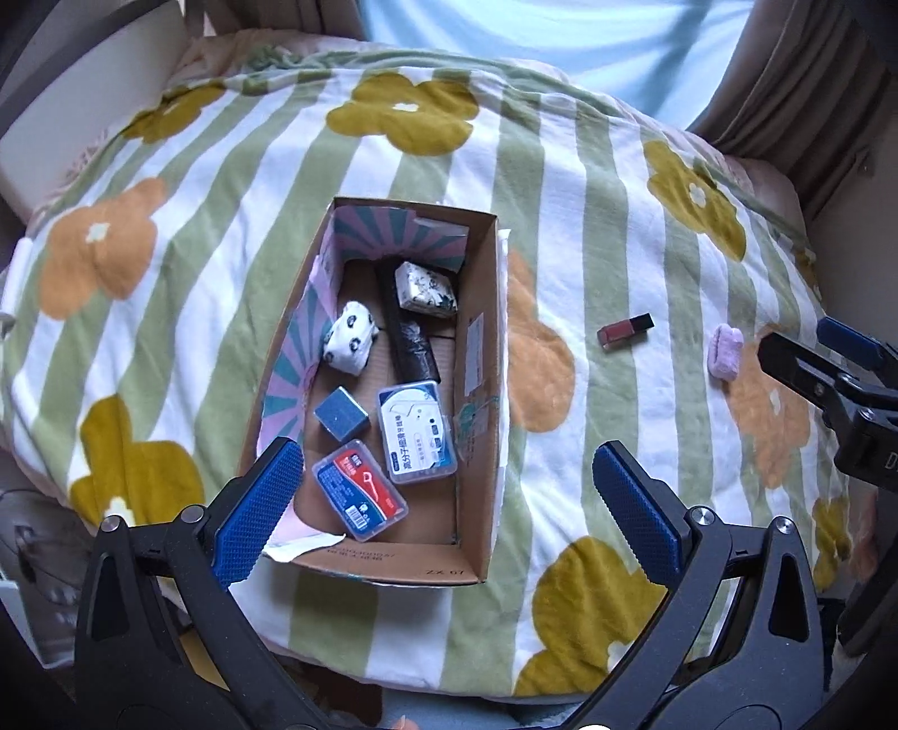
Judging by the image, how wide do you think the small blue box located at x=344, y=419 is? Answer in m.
About 0.042 m.
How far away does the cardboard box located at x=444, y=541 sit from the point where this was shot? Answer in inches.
About 10.9 in.
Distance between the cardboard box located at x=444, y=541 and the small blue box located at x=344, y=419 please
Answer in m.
About 0.141 m.
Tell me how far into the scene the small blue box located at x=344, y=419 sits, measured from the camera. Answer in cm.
About 28.3 cm.
